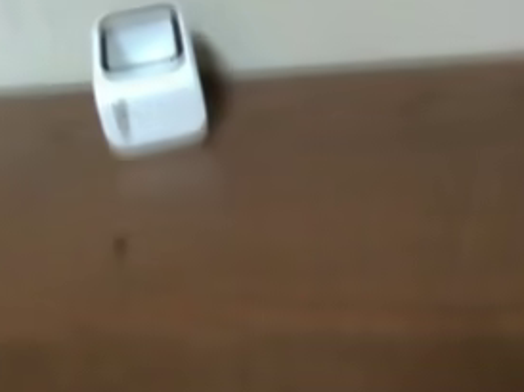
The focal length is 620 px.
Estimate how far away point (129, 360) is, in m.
0.341
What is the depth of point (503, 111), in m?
0.513
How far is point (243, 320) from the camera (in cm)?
35.5
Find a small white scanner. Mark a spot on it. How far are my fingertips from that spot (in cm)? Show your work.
Where the fingertips would meet: pixel (285, 363), depth: about 9.5 cm
Small white scanner: pixel (146, 69), depth: about 52.1 cm
Forward = object depth - fingertip depth = 52.1 - 9.5 = 42.6 cm
Right of the fingertips: about -11.8 cm
Down from the fingertips: about -9.0 cm
Straight-line distance = sqrt(forward^2 + right^2 + down^2) = sqrt(42.6^2 + (-11.8)^2 + (-9.0)^2) = 45.1 cm
